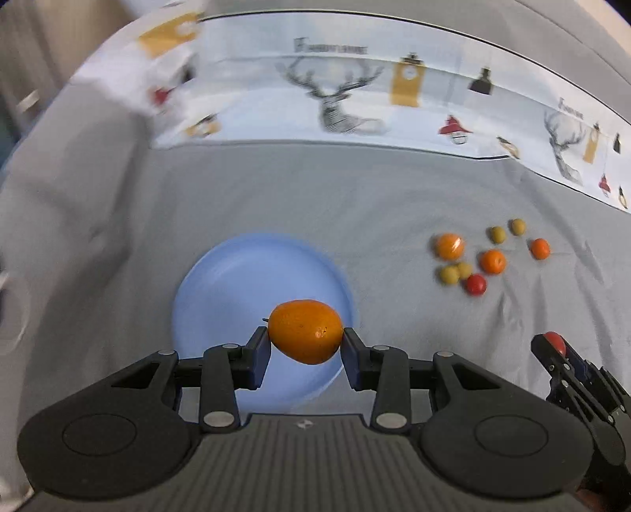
does the camera sit more than 40cm from the spot at pixel x=61, y=244
Reply YES or NO. -> NO
Work out how far the spot at pixel x=96, y=63 is from the camera's viewpoint. (Unit: cm) No need to be exact. -> 25
The spot at pixel x=320, y=292 is less than 60cm from camera, true? Reply YES or NO. -> YES
Along the viewing direction, how far away is the spot at pixel x=246, y=147? (Unit: cm) No need to be exact. -> 42
How far away does the spot at pixel x=222, y=216 sit from the point where this was shot? (Unit: cm) No need to be exact. -> 36
